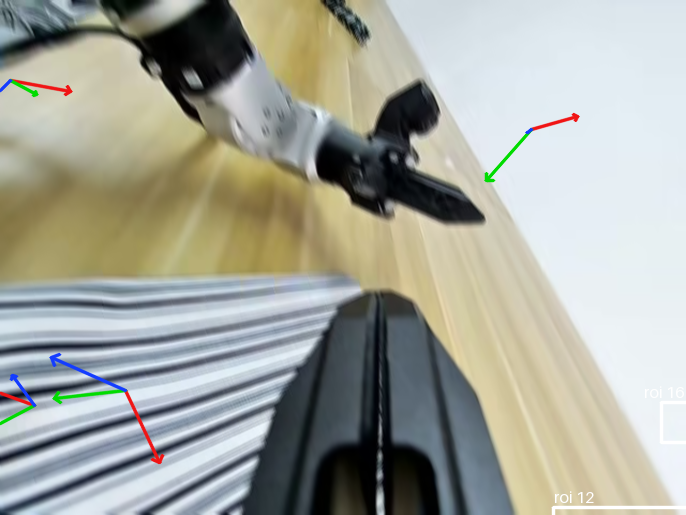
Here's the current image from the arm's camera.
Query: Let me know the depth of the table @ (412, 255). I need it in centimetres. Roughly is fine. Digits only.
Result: 43
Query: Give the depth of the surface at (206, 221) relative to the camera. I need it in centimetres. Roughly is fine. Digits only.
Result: 25
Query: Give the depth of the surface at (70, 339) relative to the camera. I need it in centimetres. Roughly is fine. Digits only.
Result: 16
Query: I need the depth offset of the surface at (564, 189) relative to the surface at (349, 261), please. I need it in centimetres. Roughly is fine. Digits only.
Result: 39
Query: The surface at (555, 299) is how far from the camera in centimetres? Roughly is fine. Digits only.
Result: 71
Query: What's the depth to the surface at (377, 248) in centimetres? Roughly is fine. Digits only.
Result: 39
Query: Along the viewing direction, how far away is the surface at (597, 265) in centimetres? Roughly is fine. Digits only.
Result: 66
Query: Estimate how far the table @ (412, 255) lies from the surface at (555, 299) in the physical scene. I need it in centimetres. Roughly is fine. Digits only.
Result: 47
